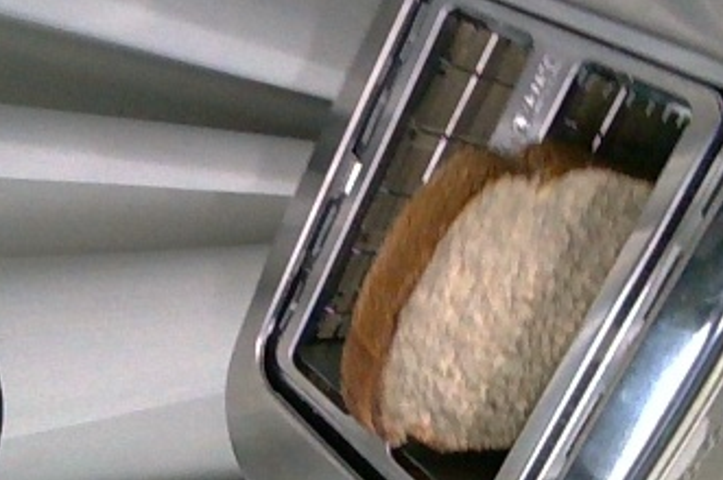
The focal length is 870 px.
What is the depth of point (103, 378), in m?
0.419
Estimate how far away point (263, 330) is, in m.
0.325
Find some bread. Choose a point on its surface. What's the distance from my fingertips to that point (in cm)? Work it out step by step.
Where the fingertips would meet: at (343, 375), depth ≈ 10.0 cm
Bread: at (494, 262), depth ≈ 24.4 cm
Forward = object depth - fingertip depth = 24.4 - 10.0 = 14.4 cm
Right of the fingertips ≈ 5.4 cm
Down from the fingertips ≈ 0.1 cm
Straight-line distance = √(forward² + right² + down²) = √(14.4² + 5.4² + 0.1²) = 15.4 cm
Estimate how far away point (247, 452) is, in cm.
32.4
